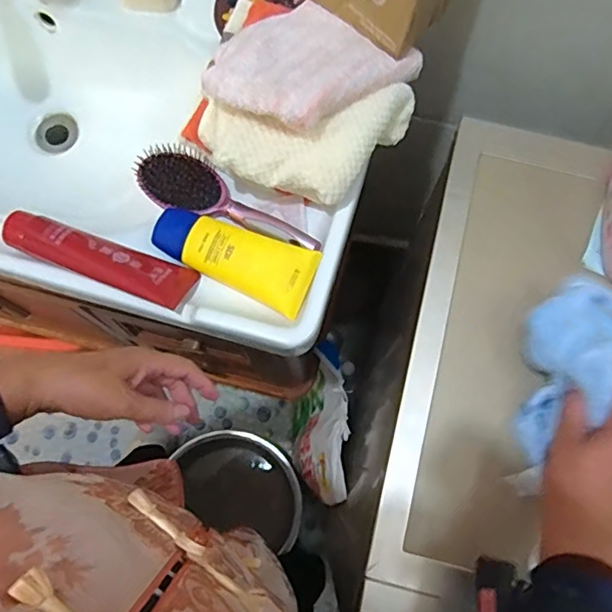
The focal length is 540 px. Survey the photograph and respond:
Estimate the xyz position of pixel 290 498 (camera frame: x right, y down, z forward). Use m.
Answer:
(-0.034, 0.435, 1.212)

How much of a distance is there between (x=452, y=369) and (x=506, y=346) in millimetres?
58

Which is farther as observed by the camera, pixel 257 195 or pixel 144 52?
pixel 144 52

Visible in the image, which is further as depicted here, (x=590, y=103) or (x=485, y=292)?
(x=590, y=103)

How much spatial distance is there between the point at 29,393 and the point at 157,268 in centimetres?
19.9

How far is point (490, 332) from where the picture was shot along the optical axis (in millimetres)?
528

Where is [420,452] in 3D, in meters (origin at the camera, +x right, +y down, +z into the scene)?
(0.107, 0.137, 0.497)

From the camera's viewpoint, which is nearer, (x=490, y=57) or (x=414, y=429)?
(x=414, y=429)

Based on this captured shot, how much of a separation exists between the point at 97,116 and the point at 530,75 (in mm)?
623

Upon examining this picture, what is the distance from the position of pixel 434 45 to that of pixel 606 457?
0.547 meters

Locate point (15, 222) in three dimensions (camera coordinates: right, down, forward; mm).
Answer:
(-295, -84, 563)

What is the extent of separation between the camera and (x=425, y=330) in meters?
0.531

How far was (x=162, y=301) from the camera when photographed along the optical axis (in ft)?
1.801

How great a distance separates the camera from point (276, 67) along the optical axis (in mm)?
538

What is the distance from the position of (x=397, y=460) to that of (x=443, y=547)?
0.274 feet

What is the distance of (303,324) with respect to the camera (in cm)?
53.3

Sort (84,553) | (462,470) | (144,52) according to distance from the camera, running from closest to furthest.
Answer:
(84,553)
(462,470)
(144,52)

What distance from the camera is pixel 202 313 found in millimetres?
548

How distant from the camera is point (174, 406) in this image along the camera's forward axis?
47.2 cm

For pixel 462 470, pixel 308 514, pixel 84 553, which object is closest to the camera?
pixel 84 553

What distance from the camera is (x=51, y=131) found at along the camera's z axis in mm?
817

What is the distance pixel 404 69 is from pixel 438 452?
15.53 inches

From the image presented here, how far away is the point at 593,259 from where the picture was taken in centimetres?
55.0
